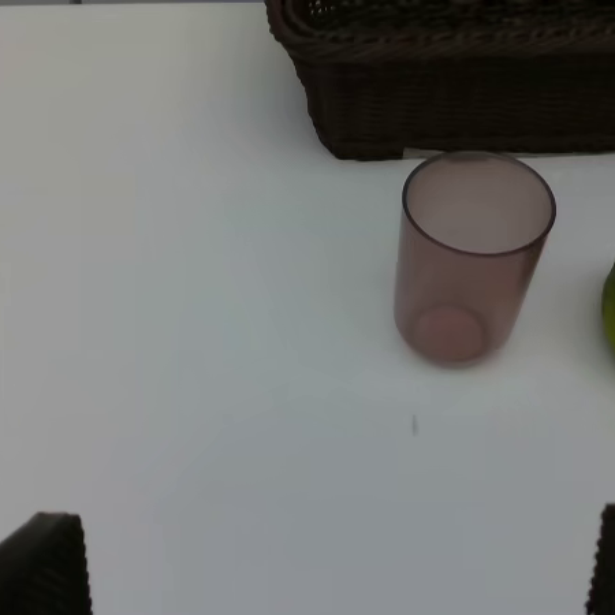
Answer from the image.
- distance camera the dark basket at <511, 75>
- roughly 46.8 cm
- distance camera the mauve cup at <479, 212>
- roughly 39.4 cm
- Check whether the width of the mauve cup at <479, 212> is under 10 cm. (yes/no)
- yes
